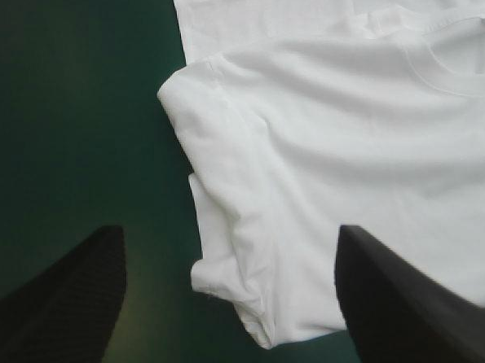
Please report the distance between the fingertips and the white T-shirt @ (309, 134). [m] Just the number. 0.251
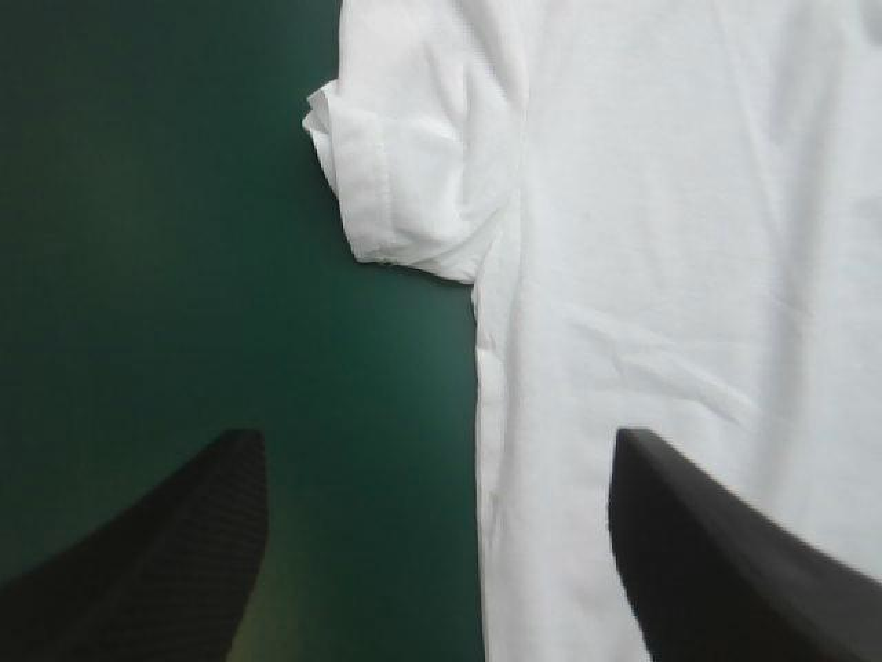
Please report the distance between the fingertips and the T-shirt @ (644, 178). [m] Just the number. 0.247
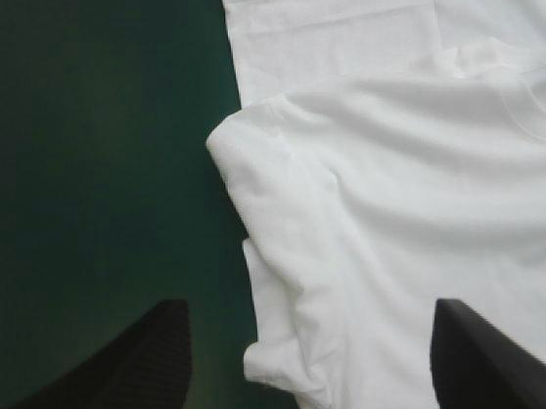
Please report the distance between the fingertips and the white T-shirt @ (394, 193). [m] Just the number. 0.250
